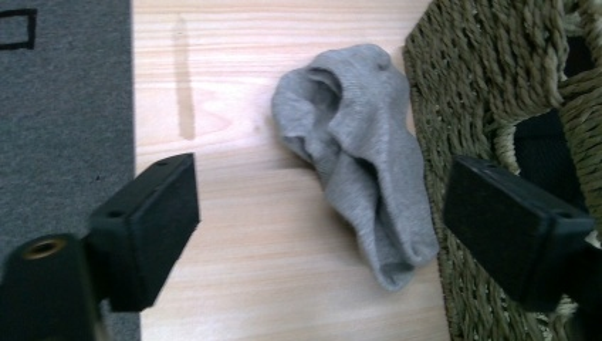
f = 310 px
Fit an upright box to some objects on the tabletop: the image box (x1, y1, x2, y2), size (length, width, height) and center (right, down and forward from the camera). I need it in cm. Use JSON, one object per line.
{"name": "gray cloth", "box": [273, 44, 439, 290], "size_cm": [14.6, 8.9, 3.5], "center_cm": [5.0, -0.9, 18.9]}

